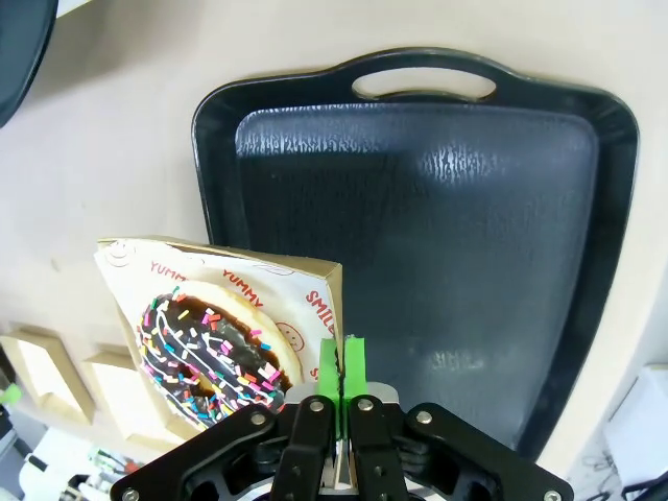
Question: depth from camera for the point at (415, 51)
Give it in mm.
Answer: Maybe 171 millimeters.

Question: Find the distance between the donut @ (213, 355) and the camera. Give it in mm.
Answer: About 146 millimeters from the camera.

Question: For my depth test, please say which of the point at (100, 419) and the point at (228, 94) is the farther object.
Answer: Farther: the point at (100, 419)

